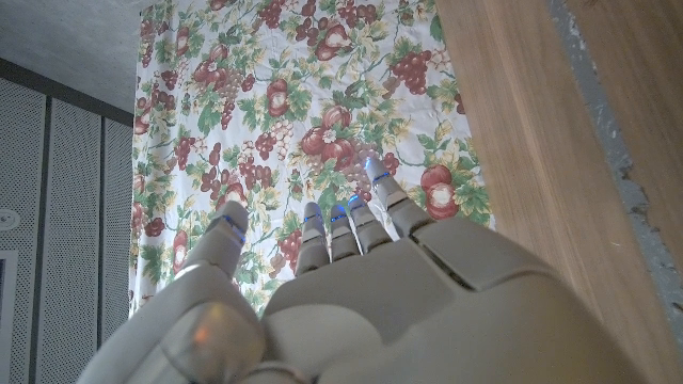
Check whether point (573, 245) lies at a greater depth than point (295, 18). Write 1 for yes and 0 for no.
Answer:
0
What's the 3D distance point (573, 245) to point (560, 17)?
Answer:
approx 7.3in
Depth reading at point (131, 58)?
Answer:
About 40.8in from the camera.
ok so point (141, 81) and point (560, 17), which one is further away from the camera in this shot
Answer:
My answer is point (141, 81).
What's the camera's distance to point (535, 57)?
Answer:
About 9.1in.
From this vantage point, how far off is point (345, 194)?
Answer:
The depth is 19.2in.
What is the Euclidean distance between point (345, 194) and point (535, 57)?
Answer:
It's about 13.1in.
